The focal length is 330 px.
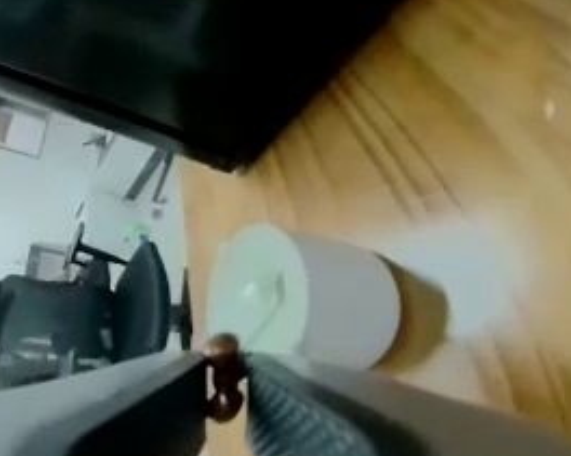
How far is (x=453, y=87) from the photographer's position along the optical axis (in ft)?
0.667

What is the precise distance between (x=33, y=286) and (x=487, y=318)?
1669 millimetres

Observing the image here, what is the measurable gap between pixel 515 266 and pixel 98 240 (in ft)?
9.644

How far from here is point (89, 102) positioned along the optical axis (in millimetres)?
234

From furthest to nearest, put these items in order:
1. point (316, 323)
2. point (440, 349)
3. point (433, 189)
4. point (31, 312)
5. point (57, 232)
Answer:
point (57, 232), point (31, 312), point (433, 189), point (440, 349), point (316, 323)

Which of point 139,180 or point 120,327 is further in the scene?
point 139,180

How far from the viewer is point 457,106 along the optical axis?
20.0 centimetres

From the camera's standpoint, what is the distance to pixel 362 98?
259mm

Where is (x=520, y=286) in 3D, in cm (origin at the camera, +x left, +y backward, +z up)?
(-12.4, -15.9, -3.2)

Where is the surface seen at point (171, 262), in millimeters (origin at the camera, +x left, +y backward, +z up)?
(744, -2062, -238)

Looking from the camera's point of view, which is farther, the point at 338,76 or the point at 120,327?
the point at 120,327

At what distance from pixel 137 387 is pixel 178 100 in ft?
0.811

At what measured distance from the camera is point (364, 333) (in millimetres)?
175

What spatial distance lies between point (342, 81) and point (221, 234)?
20.9 centimetres

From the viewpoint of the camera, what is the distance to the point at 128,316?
51.00 inches

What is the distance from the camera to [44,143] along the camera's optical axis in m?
2.020

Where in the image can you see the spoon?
[221, 396]

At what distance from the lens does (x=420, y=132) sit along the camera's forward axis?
217 mm

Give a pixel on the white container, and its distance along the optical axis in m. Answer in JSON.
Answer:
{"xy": [312, 297], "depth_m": 0.147}
